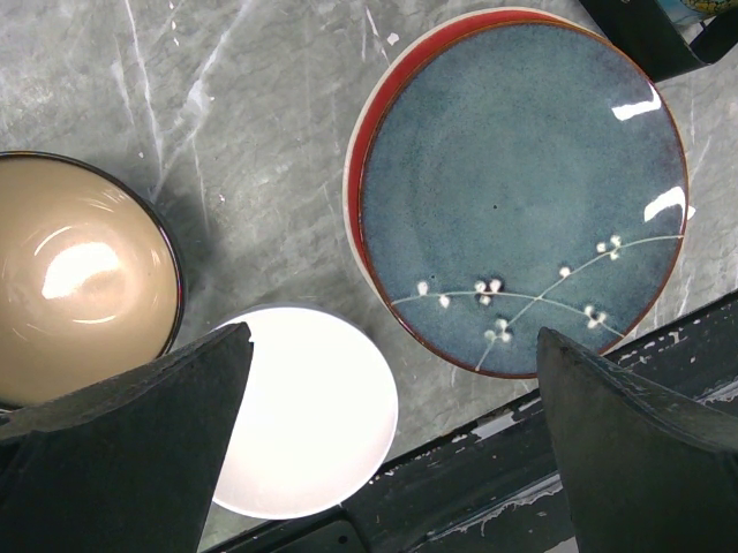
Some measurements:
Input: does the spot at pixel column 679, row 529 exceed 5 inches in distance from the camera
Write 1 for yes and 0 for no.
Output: 0
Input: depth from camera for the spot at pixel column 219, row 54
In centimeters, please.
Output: Roughly 29.6 centimeters.
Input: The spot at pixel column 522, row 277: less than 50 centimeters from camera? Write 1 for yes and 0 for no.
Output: 1
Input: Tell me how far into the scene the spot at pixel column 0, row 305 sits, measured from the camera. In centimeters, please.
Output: Around 27.0 centimeters.
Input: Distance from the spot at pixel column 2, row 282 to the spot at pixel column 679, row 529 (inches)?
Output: Just about 12.3 inches.
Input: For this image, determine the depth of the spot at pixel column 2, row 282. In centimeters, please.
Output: About 27.2 centimeters.
